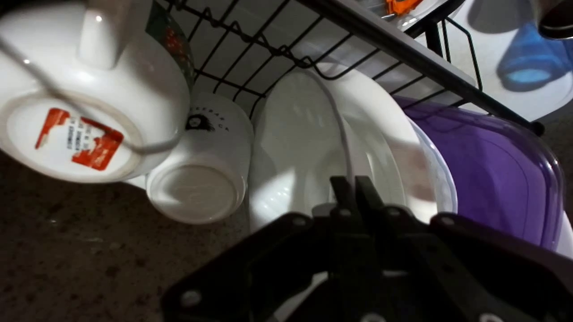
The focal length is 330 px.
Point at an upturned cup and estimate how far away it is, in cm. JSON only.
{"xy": [211, 147], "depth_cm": 25.7}
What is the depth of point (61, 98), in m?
0.16
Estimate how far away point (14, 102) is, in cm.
15.9
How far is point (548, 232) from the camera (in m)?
0.22
